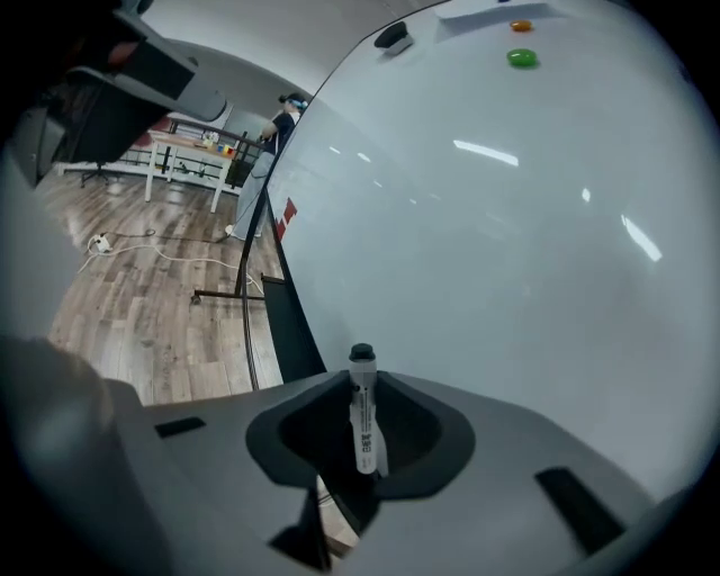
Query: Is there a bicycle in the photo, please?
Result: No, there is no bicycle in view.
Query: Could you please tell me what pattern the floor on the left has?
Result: Wood-grain planks
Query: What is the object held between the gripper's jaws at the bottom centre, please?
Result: A marker pen
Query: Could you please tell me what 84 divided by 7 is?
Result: 12
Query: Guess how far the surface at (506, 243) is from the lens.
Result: 7.8 centimeters
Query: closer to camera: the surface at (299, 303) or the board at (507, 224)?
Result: the board at (507, 224)
